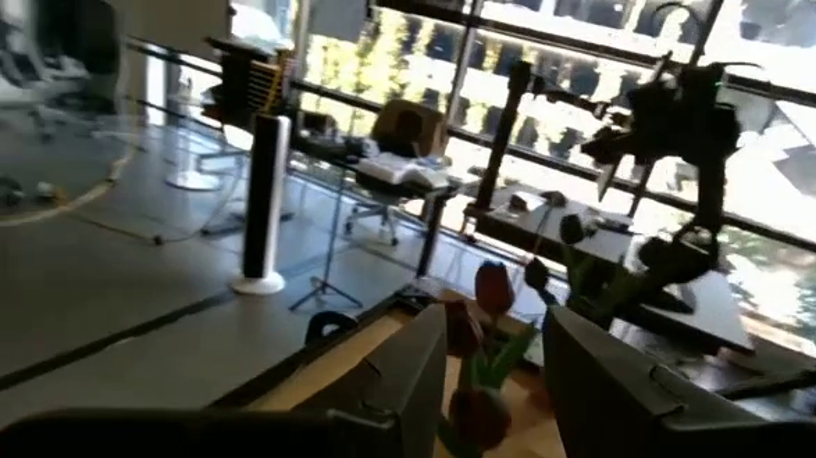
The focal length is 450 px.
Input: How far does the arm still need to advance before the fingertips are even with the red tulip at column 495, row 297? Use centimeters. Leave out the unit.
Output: 24
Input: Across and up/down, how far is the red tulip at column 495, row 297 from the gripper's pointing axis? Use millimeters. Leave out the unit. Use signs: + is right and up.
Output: [27, -105]
